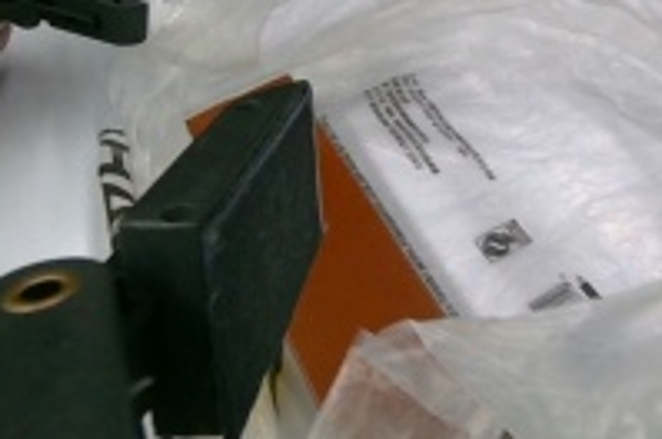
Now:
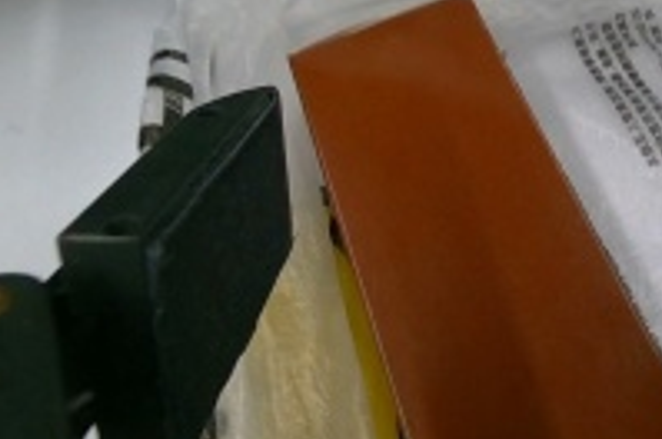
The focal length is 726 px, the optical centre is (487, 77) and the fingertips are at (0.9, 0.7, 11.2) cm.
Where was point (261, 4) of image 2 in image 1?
[165, 95]
